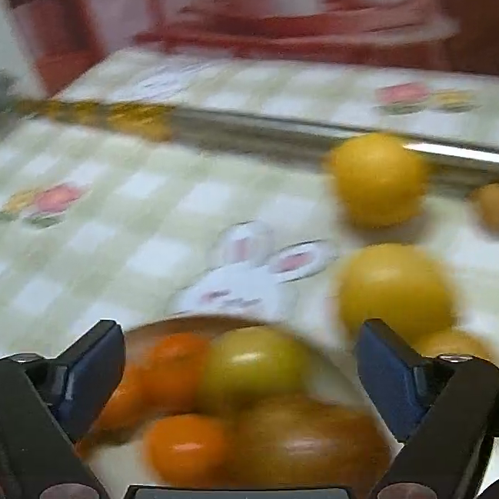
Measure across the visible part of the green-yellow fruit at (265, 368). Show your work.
Actual span ≈ 4.6 cm
Opposite edges: (204, 371), (311, 366)
Apparent span = √((311 − 204)² + (371 − 366)²) = 107 px
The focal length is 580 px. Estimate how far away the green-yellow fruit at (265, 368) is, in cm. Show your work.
Depth = focal length × actual span ÷ apparent span = 580 × 4.6 ÷ 107 = 24.9 cm
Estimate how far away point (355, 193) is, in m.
0.323
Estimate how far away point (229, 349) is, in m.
0.241
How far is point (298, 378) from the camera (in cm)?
23.1
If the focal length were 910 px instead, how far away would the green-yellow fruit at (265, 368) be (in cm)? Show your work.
Depth = focal length × actual span ÷ apparent span = 910 × 4.6 ÷ 107 = 39.1 cm
